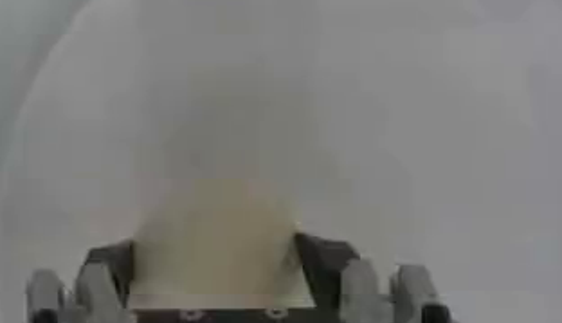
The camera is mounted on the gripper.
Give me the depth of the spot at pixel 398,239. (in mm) ~304 mm
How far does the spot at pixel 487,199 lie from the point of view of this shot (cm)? ~31.7 cm
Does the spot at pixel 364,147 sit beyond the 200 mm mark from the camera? Yep
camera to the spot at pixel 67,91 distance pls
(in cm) ~23.9 cm
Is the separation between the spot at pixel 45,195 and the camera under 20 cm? Nope
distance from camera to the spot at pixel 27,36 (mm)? ~240 mm
